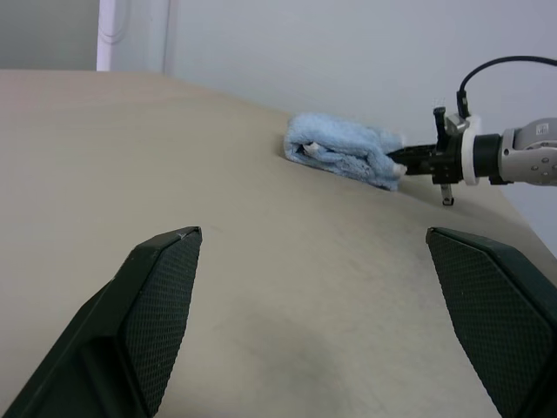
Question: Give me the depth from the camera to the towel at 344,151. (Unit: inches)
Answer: roughly 16.5 inches

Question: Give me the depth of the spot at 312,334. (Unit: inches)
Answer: roughly 6.8 inches

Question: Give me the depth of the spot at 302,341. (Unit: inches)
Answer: roughly 6.6 inches

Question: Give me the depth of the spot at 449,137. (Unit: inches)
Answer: roughly 14.7 inches

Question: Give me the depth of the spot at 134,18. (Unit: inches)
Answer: roughly 34.1 inches

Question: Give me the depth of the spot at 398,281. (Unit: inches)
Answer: roughly 9.3 inches

